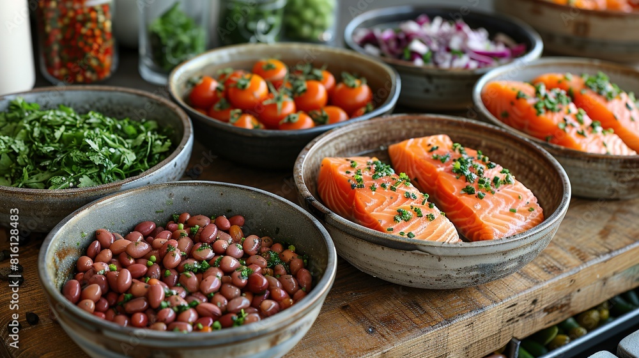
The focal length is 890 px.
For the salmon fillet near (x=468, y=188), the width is 5.3 cm.
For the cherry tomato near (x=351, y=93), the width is 3.6 cm.
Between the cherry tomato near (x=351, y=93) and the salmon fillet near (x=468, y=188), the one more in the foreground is the salmon fillet.
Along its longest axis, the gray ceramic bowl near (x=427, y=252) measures 18.4 cm.
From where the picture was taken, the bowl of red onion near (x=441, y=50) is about 88.2 cm away.
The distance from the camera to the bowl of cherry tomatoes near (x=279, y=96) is 74.2 cm.
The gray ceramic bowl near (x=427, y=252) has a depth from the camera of 58.7 cm.
